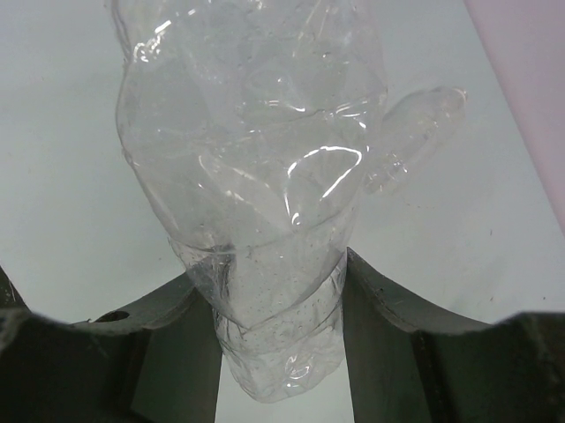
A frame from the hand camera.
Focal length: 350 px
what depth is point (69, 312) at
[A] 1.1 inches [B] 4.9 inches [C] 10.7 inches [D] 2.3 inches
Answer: [C]
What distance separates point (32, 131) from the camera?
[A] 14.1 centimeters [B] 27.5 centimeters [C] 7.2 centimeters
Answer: [B]
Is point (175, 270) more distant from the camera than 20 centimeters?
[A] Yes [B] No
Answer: [A]
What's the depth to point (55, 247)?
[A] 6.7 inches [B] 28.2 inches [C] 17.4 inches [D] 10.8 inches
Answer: [D]
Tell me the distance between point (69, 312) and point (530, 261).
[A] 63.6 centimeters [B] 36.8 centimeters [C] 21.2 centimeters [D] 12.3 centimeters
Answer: [A]
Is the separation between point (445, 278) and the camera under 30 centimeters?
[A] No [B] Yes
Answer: [A]
